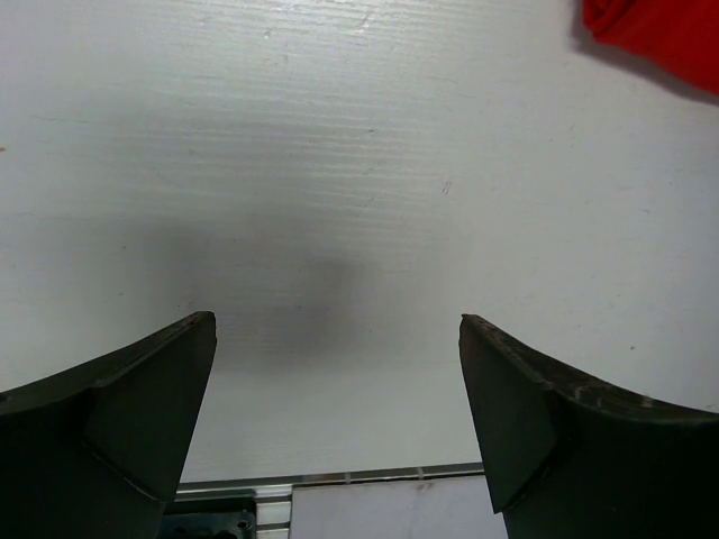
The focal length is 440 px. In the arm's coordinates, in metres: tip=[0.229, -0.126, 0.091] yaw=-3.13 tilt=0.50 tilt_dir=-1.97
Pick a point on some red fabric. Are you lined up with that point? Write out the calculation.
Red fabric: pixel (675, 33)
Going straight down, the gripper lands at: (307, 239)
Gap right in the picture ≈ 0.154 m
Gap up in the picture ≈ 0.093 m
Picture right, in the arm's axes = (cos(yaw), sin(yaw)) = (cos(-3.13), sin(-3.13)) = (-1.000, -0.012)
Picture up, in the arm's axes = (-sin(yaw), cos(yaw)) = (0.012, -1.000)
Move = gap right · picture right + gap up · picture up = 0.154 · (-1.000, -0.012) + 0.093 · (0.012, -1.000) = (-0.153, -0.095) m
Goal = tip + move = (0.229, -0.126) + (-0.153, -0.095) = (0.076, -0.221) m
Length of the move = √((-0.153)² + (-0.095)²) = 0.180 m
Lined up (within 0.02 m)? 0.180 ≥ 0.02, so no
